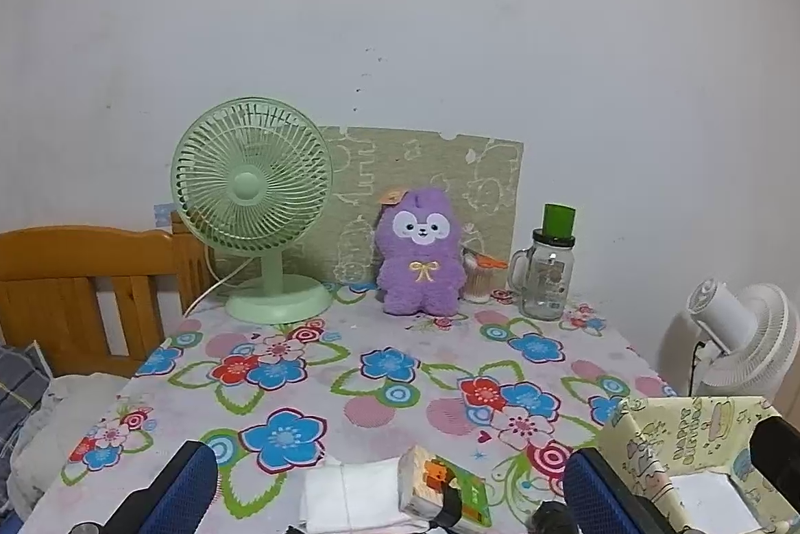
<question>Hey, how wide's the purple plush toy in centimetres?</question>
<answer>Probably around 13.4cm.</answer>
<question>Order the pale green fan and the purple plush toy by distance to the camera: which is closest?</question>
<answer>Should be the pale green fan.</answer>
